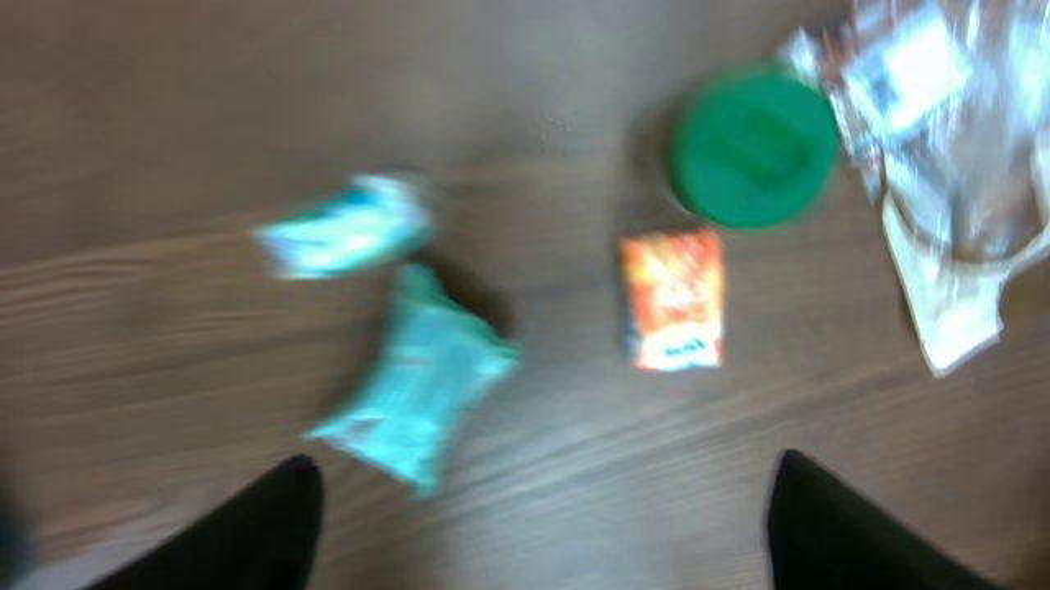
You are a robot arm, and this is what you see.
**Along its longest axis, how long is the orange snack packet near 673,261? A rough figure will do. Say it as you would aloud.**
eight centimetres

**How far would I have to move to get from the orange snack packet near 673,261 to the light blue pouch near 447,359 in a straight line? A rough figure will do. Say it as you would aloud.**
thirteen centimetres

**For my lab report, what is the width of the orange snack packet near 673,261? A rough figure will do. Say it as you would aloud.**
five centimetres

